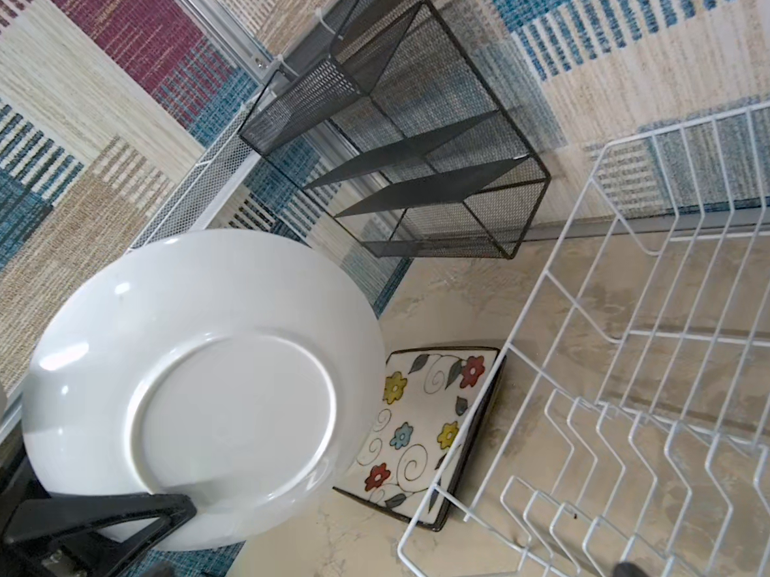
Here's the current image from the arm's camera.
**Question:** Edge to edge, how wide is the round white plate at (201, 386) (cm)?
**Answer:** 17.9

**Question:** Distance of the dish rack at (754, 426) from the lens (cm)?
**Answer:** 34.8

